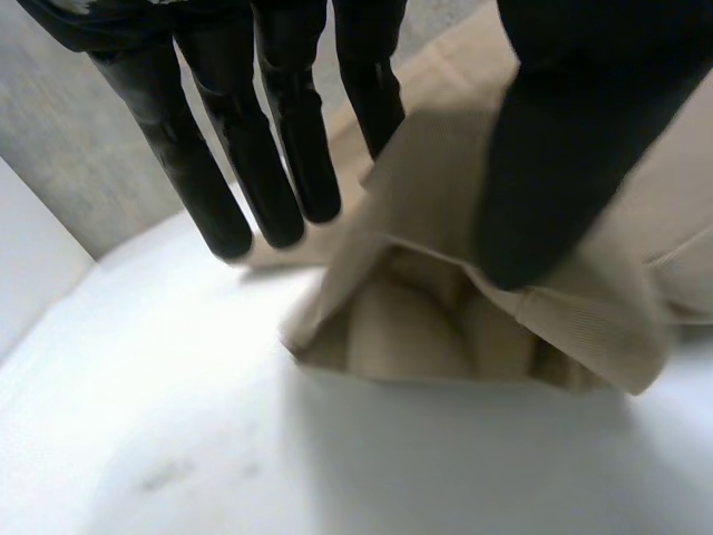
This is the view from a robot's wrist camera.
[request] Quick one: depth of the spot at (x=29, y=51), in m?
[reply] 0.581 metres
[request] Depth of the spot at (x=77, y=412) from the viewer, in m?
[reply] 0.281 metres
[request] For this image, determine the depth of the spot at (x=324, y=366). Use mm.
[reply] 208 millimetres
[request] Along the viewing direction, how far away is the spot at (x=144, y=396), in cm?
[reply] 26.1 centimetres
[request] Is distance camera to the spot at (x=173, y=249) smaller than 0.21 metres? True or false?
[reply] False
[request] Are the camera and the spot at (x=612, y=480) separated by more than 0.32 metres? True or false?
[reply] False
